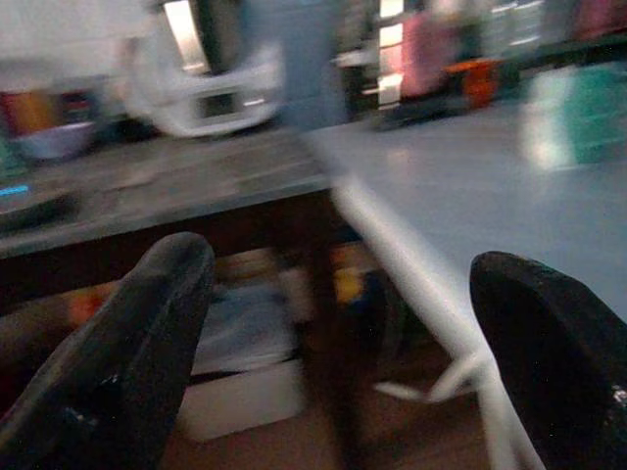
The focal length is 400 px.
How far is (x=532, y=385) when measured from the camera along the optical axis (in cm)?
7.6

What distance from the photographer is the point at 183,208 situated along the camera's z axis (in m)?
0.509

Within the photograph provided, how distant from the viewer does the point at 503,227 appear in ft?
1.071

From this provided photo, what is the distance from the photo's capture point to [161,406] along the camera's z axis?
0.230 feet

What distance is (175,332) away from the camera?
0.075 m

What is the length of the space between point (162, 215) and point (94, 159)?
514 mm

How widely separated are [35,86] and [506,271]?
4.178 feet

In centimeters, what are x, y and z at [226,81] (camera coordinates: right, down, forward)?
(-20.1, -33.8, 88.1)

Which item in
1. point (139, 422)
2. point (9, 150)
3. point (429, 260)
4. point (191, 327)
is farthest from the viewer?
point (9, 150)

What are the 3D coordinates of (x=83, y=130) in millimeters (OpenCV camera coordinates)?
(-547, -242, 926)

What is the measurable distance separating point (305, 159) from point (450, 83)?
0.378 m

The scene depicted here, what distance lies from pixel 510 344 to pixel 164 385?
2.75 inches

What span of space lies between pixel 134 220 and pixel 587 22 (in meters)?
1.023

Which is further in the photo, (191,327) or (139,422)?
(191,327)

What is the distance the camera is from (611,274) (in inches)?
9.70

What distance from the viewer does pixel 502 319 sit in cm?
8.8

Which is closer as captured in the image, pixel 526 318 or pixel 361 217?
pixel 526 318

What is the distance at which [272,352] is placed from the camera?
0.931m

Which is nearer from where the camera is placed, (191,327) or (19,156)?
(191,327)

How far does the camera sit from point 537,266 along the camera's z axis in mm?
86

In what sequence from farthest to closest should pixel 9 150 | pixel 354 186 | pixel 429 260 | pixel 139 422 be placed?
pixel 9 150, pixel 354 186, pixel 429 260, pixel 139 422

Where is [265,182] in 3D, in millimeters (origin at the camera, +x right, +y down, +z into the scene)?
(-71, -71, 552)

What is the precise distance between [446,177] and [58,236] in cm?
47.6
